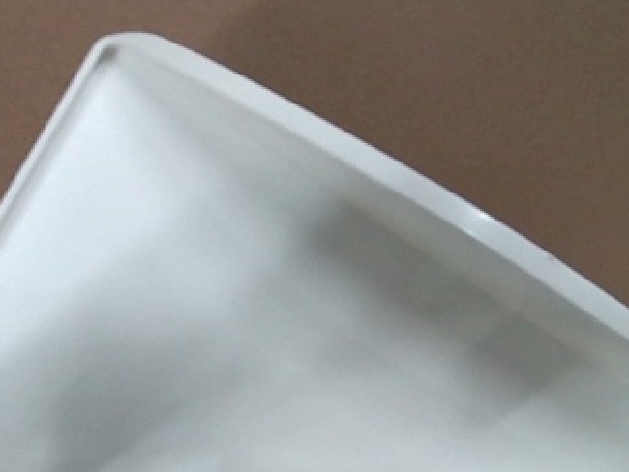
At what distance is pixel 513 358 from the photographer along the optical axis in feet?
0.653

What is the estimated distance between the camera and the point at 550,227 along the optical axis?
0.287 meters

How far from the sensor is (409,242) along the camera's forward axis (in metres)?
0.183

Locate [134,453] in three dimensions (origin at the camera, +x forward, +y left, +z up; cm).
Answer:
(17.9, 4.4, -5.4)

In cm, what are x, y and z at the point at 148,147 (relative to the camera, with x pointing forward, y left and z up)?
(16.6, 3.7, 2.0)

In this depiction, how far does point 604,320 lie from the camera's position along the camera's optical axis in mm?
134

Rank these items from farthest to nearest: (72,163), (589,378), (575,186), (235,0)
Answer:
(575,186), (235,0), (589,378), (72,163)

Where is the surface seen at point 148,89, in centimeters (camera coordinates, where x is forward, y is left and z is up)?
(16.1, 3.6, 3.2)

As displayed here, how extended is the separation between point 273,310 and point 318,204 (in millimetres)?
28

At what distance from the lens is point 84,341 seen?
17.0cm

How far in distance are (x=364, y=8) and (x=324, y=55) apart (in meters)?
0.020

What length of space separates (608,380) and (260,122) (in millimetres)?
122

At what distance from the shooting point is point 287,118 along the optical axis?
133mm

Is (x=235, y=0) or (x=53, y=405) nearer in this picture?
(x=53, y=405)

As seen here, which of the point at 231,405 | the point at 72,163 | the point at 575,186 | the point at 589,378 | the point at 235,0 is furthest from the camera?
the point at 575,186

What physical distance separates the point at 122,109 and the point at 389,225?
0.067 m

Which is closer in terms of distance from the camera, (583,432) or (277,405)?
(277,405)

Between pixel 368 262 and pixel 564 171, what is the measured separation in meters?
0.130

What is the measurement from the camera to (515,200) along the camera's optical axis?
0.282 m

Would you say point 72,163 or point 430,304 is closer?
point 72,163

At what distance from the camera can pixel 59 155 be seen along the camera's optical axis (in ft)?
0.524

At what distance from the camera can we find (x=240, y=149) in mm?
172

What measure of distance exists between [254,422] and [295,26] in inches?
5.23
